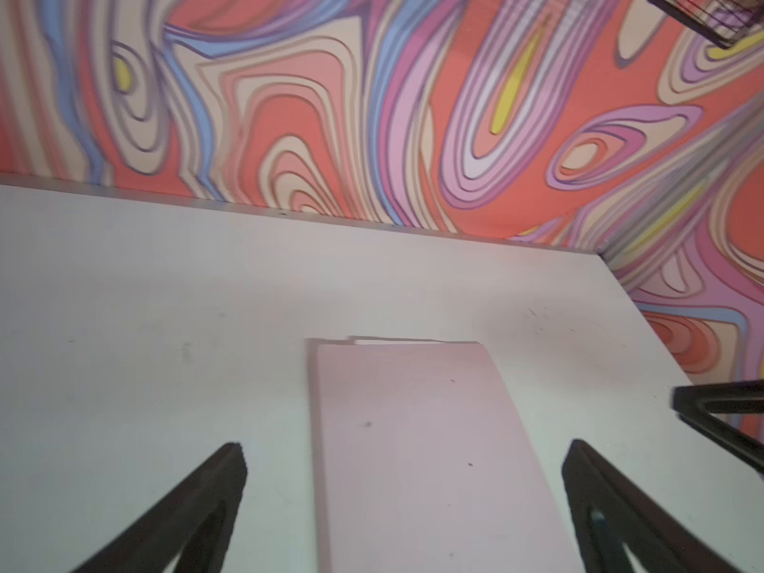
the pink folder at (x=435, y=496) z-depth (millimetres): 323
gripper-frame in-plane TCP move to the pink folder (millimetres; use signs: + is left and up): -40, -238
